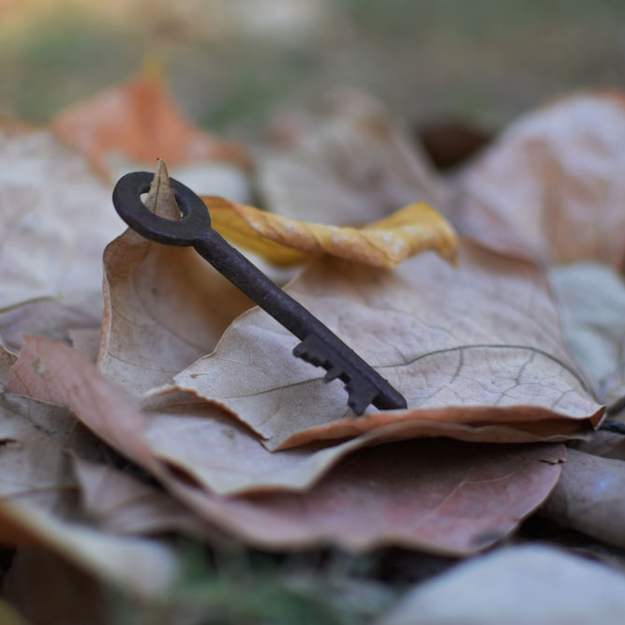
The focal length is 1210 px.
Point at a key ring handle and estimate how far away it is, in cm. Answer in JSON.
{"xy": [154, 221], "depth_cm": 22.4}
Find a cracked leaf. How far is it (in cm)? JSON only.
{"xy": [415, 347], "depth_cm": 24.3}
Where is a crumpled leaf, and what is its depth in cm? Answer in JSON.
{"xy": [333, 502], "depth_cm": 20.3}
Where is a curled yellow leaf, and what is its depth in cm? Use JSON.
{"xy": [334, 238], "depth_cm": 24.3}
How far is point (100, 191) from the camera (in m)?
0.283
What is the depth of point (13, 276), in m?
0.264
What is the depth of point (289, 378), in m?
0.228
